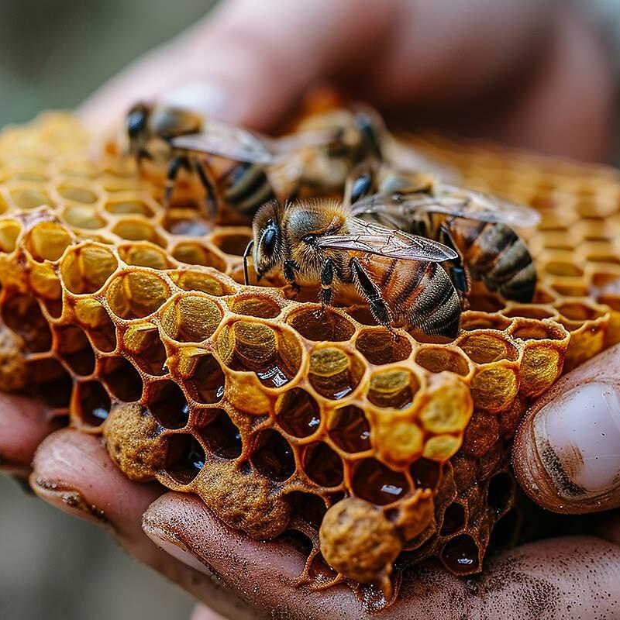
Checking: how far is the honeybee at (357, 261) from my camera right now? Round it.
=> 8 cm
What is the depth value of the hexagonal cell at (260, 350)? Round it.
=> 8 cm
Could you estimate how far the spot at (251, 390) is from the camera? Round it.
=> 8 cm
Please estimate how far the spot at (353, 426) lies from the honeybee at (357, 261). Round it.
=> 1 cm
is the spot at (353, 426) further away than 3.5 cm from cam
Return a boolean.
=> true
